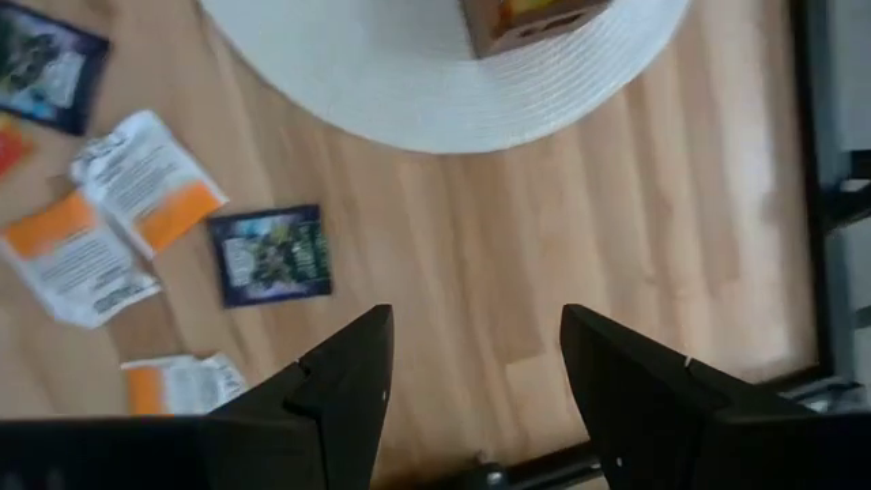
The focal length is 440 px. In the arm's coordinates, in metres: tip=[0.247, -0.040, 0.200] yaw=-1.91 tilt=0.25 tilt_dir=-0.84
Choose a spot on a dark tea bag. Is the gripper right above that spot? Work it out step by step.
Dark tea bag: at (52, 55)
Where the gripper would land: (423, 230)
Offset right in the picture ~ -0.227 m
Offset up in the picture ~ 0.113 m
Picture right, in the arm's axes = (cos(yaw), sin(yaw)) = (cos(-1.91), sin(-1.91)) = (-0.333, -0.943)
Picture up, in the arm's axes = (-sin(yaw), cos(yaw)) = (0.943, -0.333)
Move = offset right * picture right + offset up * picture up = -0.227 * (-0.333, -0.943) + 0.113 * (0.943, -0.333) = (0.182, 0.176) m
Goal = tip + move = (0.247, -0.040) + (0.182, 0.176) = (0.429, 0.136) m
Length of the move = sqrt(0.182**2 + 0.176**2) = 0.253 m
Lined up (within 0.02 m)? 0.253 >= 0.02, so no
